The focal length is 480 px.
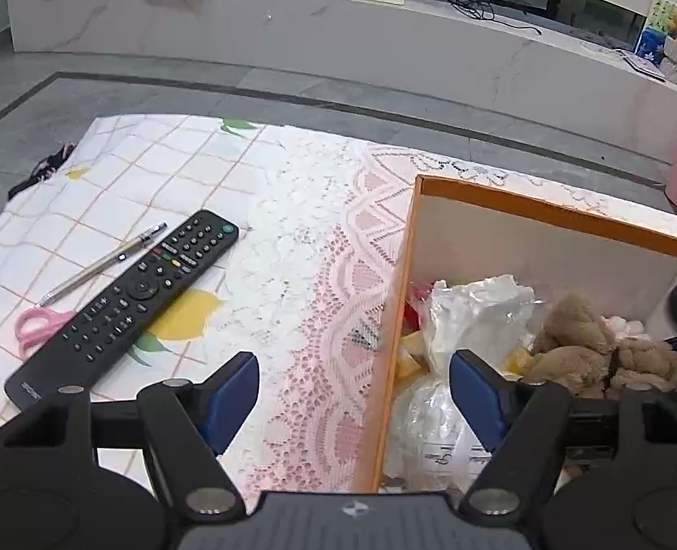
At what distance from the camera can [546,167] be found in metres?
1.33

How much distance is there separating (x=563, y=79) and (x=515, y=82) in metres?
0.17

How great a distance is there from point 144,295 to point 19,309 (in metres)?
0.11

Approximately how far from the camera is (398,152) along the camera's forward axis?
51.1 centimetres

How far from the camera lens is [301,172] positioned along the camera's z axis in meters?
0.47

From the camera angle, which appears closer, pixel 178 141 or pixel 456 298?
pixel 456 298

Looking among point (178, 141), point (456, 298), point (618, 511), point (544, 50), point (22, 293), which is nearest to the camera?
point (618, 511)

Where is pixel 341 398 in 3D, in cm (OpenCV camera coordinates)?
(0.2, 7.7, 29.6)

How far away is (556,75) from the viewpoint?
1404mm

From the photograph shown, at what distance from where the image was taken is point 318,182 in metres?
0.46

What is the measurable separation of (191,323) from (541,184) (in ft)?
1.32

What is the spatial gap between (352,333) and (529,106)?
1.47 m

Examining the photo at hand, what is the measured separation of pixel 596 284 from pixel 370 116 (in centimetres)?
121.9

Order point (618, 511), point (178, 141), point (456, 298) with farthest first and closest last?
point (178, 141) > point (456, 298) > point (618, 511)

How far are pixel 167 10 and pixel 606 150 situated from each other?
1.66m

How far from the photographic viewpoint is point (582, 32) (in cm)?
148.9

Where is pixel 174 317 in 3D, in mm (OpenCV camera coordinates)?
(-115, 31, 325)

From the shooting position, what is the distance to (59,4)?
1.51 m

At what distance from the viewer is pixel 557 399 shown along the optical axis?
87 millimetres

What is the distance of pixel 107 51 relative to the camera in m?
1.64

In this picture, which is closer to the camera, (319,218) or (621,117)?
(319,218)

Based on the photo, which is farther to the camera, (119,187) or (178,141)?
(178,141)

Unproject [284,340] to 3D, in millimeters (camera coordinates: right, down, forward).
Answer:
(-36, 44, 322)
